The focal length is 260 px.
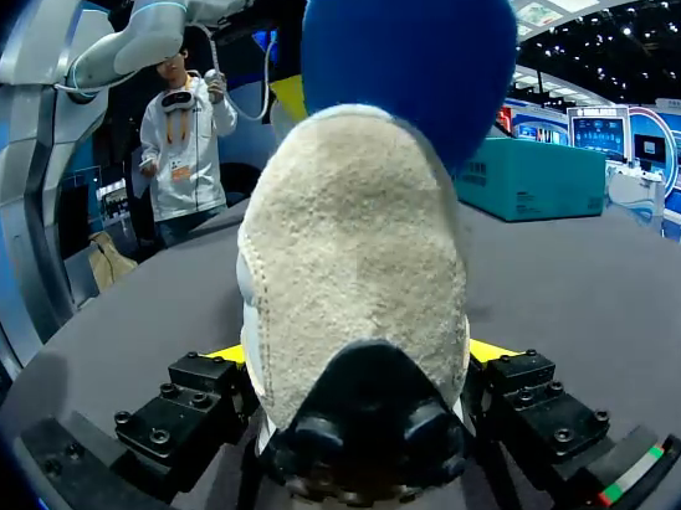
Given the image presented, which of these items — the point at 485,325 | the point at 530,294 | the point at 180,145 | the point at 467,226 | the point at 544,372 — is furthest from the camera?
the point at 180,145

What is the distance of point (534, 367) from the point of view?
0.061 m

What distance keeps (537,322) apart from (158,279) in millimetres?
407

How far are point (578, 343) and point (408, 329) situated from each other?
0.155m

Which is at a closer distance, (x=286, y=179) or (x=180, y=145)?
(x=286, y=179)

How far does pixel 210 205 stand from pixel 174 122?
1.482 feet

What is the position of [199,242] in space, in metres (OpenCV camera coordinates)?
(-0.256, -0.021, 0.429)

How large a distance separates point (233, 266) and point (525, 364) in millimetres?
313

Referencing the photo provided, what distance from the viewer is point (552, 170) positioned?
328 millimetres

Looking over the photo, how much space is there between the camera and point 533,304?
166 millimetres

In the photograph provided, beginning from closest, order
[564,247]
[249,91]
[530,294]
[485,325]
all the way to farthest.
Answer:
[485,325] < [530,294] < [564,247] < [249,91]

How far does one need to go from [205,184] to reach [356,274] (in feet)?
4.198

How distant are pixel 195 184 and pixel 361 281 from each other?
126.4 cm

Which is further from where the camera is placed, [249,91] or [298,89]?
[249,91]

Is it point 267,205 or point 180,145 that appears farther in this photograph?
point 180,145

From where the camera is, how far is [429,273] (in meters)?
0.061

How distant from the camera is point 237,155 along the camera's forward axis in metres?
2.409

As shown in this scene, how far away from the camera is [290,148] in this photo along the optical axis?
0.206 feet

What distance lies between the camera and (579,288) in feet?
0.543

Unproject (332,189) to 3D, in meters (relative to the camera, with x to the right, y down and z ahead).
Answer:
(-0.002, -0.015, 0.060)

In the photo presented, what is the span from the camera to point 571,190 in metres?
0.341

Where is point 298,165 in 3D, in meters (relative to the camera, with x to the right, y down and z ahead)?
(-0.010, -0.022, 0.061)

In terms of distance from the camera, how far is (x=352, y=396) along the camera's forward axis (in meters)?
0.053
